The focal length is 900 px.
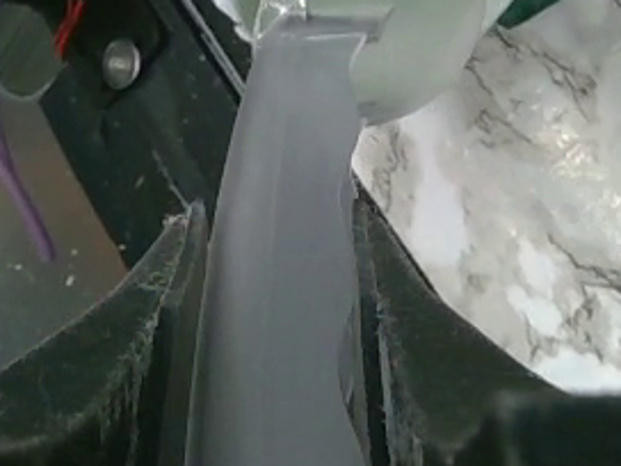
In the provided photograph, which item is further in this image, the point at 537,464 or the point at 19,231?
the point at 19,231

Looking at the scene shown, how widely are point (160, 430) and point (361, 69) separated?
87mm

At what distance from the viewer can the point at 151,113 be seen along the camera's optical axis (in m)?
0.52

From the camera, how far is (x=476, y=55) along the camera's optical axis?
1.316 feet

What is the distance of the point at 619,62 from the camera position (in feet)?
1.19

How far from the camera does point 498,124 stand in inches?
15.68

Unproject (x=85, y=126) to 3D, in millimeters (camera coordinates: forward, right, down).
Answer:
(555, -140, -66)

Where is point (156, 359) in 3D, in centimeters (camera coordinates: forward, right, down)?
(9.4, -1.6, 1.3)

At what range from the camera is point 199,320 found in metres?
0.12

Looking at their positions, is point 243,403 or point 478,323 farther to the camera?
point 478,323

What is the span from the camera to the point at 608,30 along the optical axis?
36.5 cm

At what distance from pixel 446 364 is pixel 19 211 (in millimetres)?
552

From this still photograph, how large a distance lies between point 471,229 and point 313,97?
272 mm

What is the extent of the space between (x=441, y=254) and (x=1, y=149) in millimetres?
334

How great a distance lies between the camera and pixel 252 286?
12.4 cm

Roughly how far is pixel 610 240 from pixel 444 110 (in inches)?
3.74

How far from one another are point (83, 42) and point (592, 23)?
31.8 centimetres

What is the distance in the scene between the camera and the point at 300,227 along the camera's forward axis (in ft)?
0.43

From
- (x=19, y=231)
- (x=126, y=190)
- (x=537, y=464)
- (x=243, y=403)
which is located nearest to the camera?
(x=537, y=464)

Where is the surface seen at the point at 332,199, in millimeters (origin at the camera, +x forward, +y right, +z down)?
(135, 3, -5)

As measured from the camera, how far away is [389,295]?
107 mm

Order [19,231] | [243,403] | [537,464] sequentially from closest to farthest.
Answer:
1. [537,464]
2. [243,403]
3. [19,231]
